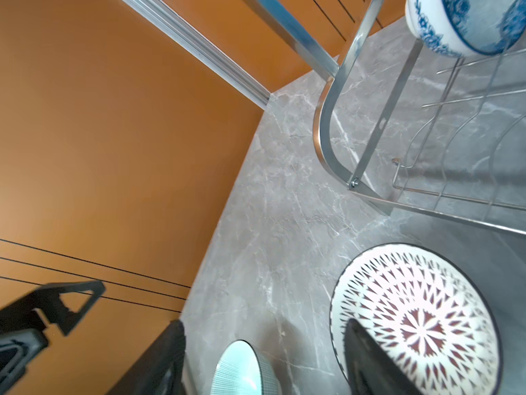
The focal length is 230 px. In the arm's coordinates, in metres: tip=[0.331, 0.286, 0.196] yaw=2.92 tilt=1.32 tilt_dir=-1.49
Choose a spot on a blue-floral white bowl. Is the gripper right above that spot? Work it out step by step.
Blue-floral white bowl: pixel (478, 29)
Going straight down, the gripper lands at: (434, 373)
Offset right in the picture: about 0.159 m
Offset up in the picture: about 0.230 m
Picture right, in the arm's axes = (cos(yaw), sin(yaw)) = (cos(2.92), sin(2.92)) = (-0.976, 0.220)
Picture up, in the arm's axes = (-sin(yaw), cos(yaw)) = (-0.220, -0.976)
Move = offset right * picture right + offset up * picture up = 0.159 * (-0.976, 0.220) + 0.230 * (-0.220, -0.976) = (-0.206, -0.190) m
New position = tip + move = (0.331, 0.286) + (-0.206, -0.190) = (0.125, 0.096) m
Distance to move = sqrt((-0.206)^2 + (-0.190)^2) = 0.280 m
Lined up (within 0.02 m)? 0.280 >= 0.02, so no
